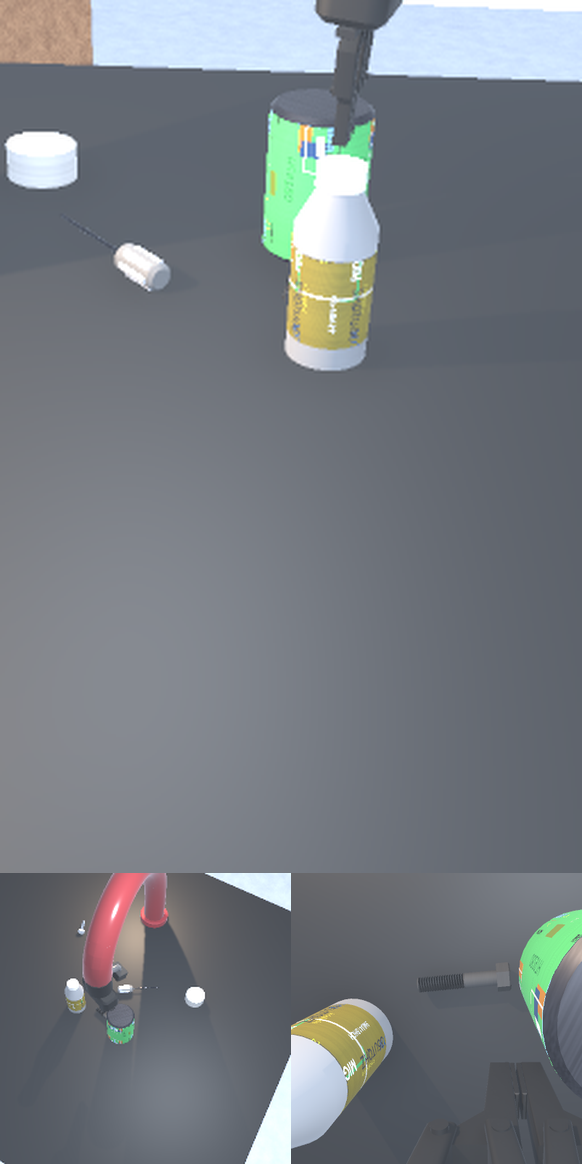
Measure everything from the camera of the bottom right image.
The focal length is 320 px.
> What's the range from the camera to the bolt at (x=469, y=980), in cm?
20 cm
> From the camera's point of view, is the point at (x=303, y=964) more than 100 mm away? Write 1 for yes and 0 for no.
1
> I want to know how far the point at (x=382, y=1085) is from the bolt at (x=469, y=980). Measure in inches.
4 in
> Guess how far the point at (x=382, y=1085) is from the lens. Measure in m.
0.24 m
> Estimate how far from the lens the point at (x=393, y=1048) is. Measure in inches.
9 in
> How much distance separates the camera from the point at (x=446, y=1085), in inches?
9 in
